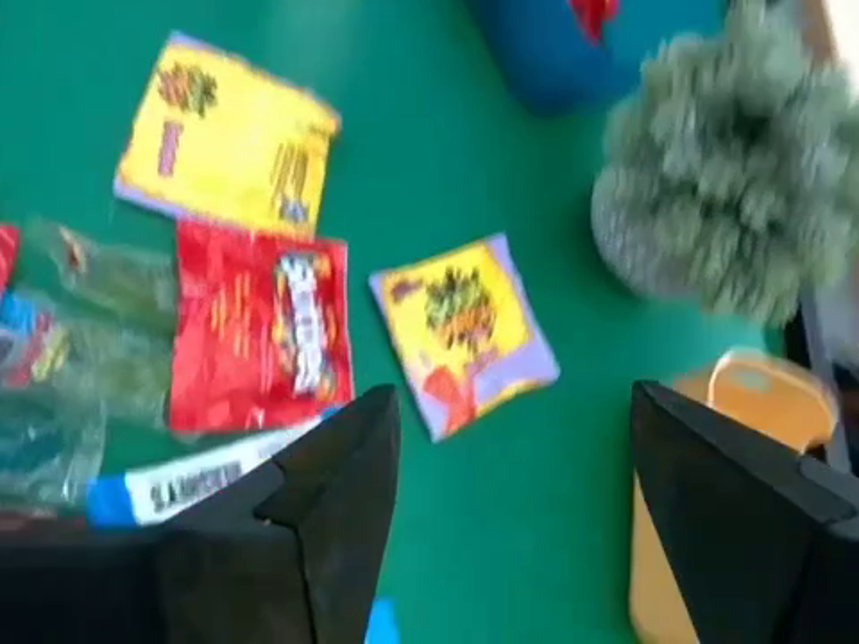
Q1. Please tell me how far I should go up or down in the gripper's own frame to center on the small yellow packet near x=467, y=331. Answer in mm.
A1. The TCP, moving up or down in the gripper's frame to center on the small yellow packet near x=467, y=331, needs to go 49 millimeters down.

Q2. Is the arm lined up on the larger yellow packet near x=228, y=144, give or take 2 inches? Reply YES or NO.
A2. NO

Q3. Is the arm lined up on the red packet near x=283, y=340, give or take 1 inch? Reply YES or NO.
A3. NO

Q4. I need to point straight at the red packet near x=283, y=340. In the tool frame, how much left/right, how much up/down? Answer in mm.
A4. The sideways and vertical offset from the gripper's axis to the red packet near x=283, y=340 is 80 millimeters to the left and 34 millimeters down.

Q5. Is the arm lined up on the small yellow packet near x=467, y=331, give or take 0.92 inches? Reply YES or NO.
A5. NO

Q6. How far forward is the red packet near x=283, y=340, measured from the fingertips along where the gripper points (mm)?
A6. 120 millimeters along the approach axis.

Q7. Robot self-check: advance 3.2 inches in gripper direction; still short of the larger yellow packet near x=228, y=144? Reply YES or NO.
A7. YES

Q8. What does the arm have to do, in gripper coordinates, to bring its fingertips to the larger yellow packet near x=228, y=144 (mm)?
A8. It's 109 millimeters to the left, 39 millimeters up and 162 millimeters forward.

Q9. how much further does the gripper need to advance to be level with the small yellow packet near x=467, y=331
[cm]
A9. 16.6 centimeters ahead.

